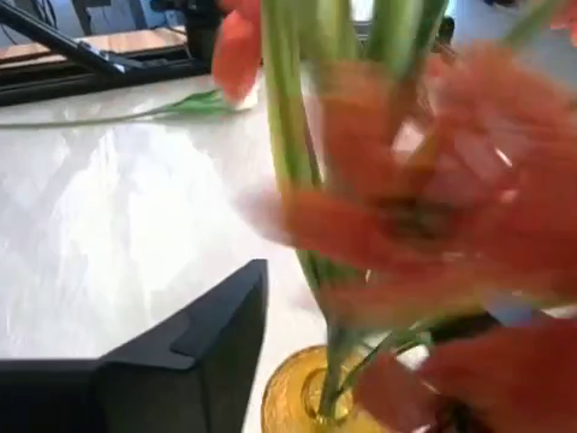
Prompt: State how much farther from the camera the spot at 241,137 is than the spot at 233,310. (in millimeters) A rough figure will do. Number only.
Response: 415

Prompt: State how much farther from the camera the spot at 118,237 is than the spot at 146,345. (in millimeters) A rough figure will do. Number only.
Response: 322

Prompt: State how much farther from the camera the spot at 141,188 is than the spot at 196,321. (in millimeters) A rough figure will do. Number only.
Response: 360

Prompt: Give the depth of the spot at 34,291 relative to the camera. (in millimeters) A rough figure will do. Number only.
Response: 346

Prompt: From the spot at 146,345, how far is the spot at 233,310 (millimeters)? A rough figure will do. Number only.
Response: 17

